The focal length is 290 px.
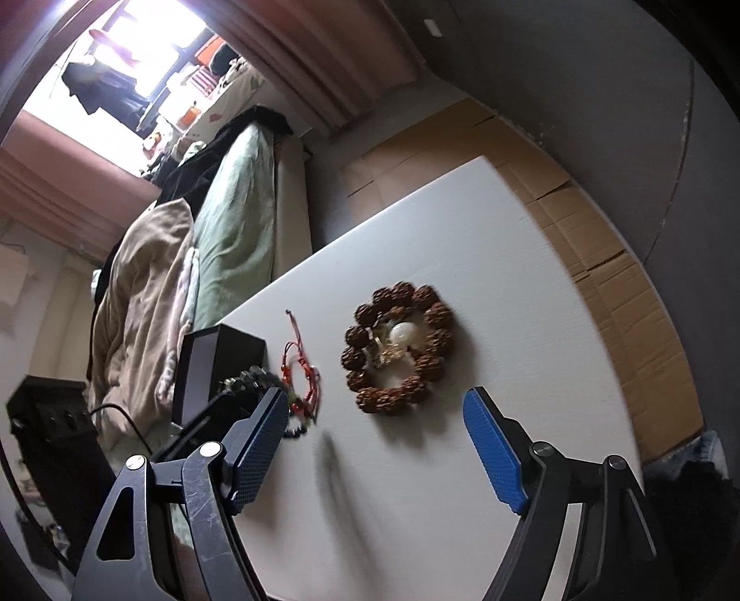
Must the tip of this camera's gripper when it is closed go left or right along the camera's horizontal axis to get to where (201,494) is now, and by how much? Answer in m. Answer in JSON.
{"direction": "left", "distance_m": 0.044}

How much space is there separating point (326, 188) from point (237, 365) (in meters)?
1.11

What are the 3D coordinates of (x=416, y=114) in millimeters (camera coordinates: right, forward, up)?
(194, 1039, 917)

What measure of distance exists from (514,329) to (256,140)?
1080 millimetres

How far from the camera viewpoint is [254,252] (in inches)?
24.52

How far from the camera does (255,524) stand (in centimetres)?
22.1

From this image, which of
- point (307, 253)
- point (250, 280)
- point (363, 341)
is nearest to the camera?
point (363, 341)

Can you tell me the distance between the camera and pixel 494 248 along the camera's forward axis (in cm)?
18.9

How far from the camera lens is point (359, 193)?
1035 millimetres

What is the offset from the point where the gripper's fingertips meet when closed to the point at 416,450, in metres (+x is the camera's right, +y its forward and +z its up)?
(0.027, 0.045, -0.052)

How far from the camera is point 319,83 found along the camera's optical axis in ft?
3.36

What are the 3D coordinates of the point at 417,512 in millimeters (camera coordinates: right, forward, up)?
(29, 157, -130)

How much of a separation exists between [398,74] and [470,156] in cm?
77.4

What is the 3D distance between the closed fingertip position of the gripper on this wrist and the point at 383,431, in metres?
0.08

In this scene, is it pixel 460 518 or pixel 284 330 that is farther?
pixel 284 330

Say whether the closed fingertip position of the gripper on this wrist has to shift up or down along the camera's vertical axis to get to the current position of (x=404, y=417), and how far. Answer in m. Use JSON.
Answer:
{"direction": "down", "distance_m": 0.032}

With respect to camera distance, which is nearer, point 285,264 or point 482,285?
point 482,285

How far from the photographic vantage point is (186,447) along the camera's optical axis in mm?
122

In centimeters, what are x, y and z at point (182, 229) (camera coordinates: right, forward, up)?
(-48.6, 58.0, 22.6)

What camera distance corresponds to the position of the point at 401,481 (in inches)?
6.76

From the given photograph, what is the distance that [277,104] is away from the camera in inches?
44.71

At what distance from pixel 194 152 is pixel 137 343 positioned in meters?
1.10

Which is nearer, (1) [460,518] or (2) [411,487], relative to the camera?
(1) [460,518]

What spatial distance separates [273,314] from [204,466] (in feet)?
0.85

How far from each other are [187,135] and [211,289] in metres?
1.43

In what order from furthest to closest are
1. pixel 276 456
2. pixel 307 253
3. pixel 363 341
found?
pixel 307 253 > pixel 276 456 > pixel 363 341

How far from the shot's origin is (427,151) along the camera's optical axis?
919 millimetres
